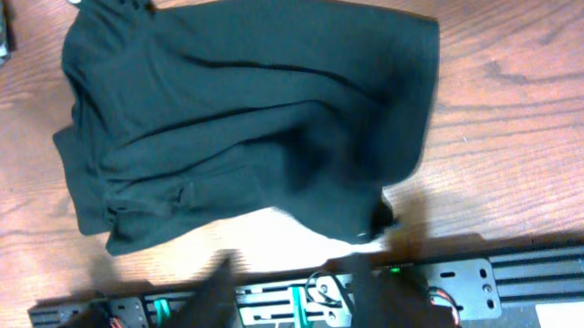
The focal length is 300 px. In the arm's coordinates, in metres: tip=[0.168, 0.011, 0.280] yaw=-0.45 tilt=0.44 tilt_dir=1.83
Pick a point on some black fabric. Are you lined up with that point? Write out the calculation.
Black fabric: pixel (254, 99)
Going straight down, the gripper lands at: (357, 168)
Error right in the picture: about -0.139 m
Error up in the picture: about 0.087 m
Picture right, in the arm's axes = (cos(yaw), sin(yaw)) = (cos(-0.45), sin(-0.45)) = (0.900, -0.435)
Picture up, in the arm's axes = (-sin(yaw), cos(yaw)) = (0.435, 0.900)
Move = error right * picture right + error up * picture up = -0.139 * (0.900, -0.435) + 0.087 * (0.435, 0.900) = (-0.087, 0.139) m
New position = tip + move = (0.168, 0.011) + (-0.087, 0.139) = (0.081, 0.150) m
Distance to move = sqrt((-0.087)^2 + 0.139^2) = 0.164 m
Lined up (within 0.02 m)? 0.164 >= 0.02, so no
